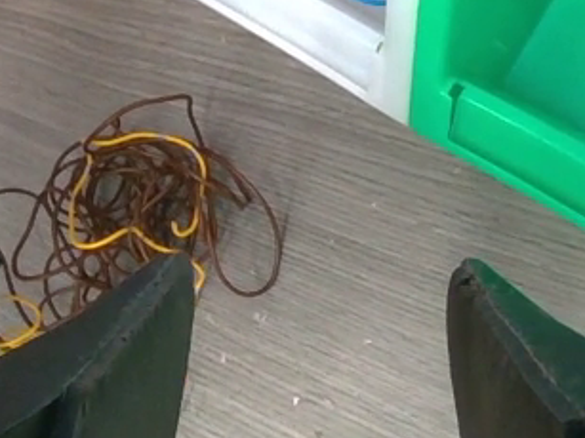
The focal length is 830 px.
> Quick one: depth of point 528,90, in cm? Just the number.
27.3
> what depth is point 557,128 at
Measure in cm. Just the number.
23.0
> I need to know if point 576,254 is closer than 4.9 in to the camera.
no
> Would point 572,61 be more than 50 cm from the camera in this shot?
no
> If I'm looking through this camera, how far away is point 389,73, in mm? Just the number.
253
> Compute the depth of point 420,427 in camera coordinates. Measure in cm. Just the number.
28.8
